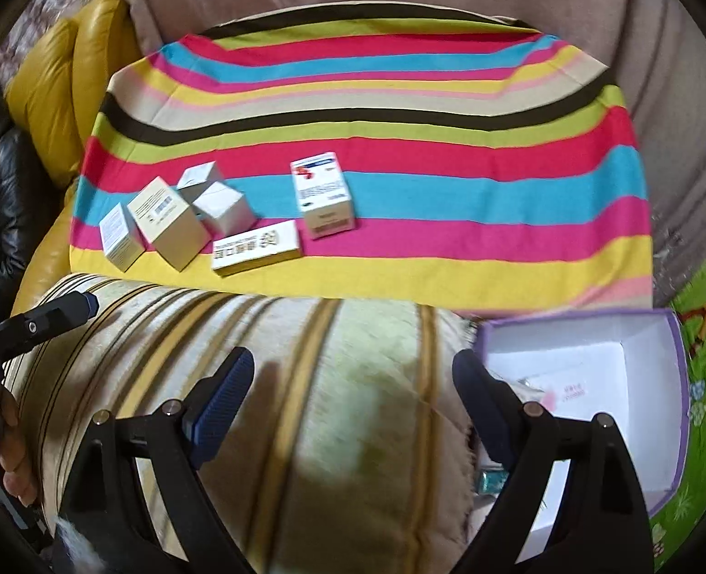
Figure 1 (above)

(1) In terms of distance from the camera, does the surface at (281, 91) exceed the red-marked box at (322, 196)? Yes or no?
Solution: yes
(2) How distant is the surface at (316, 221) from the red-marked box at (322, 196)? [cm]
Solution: ~2.1 cm
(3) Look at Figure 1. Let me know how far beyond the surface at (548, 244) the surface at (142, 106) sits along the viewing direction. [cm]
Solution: ~11.9 cm
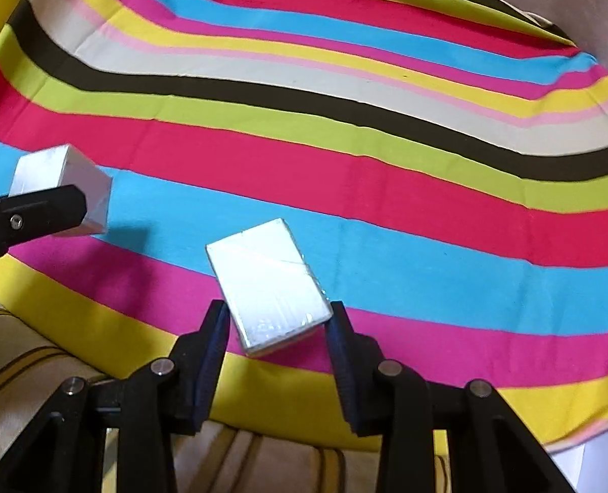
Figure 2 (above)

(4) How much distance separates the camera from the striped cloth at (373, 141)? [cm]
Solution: ~26.6 cm
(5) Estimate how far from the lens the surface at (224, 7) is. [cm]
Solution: ~39.8 cm
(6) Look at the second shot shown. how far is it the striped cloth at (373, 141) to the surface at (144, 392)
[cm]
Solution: ~26.2 cm
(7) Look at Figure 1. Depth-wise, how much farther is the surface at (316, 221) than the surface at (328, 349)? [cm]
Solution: ~7.8 cm
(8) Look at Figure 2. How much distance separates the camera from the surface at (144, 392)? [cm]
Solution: ~6.6 cm
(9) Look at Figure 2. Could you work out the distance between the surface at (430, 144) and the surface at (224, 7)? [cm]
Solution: ~41.5 cm
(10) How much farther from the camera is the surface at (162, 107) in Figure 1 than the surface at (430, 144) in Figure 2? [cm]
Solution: 9.3 cm
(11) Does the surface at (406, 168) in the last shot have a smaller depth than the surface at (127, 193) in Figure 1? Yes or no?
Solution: yes
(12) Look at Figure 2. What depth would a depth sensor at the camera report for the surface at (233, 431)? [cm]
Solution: ~13.6 cm
